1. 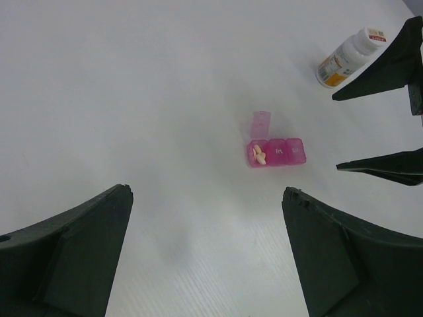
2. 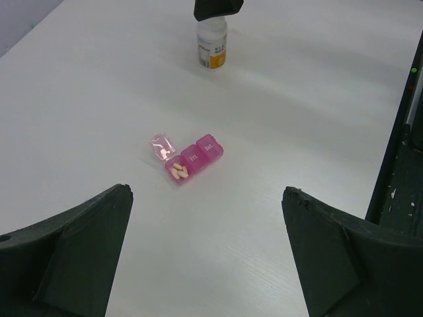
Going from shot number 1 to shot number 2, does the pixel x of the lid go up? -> no
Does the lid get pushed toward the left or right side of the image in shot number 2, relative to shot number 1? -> left
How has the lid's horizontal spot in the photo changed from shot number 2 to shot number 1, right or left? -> right
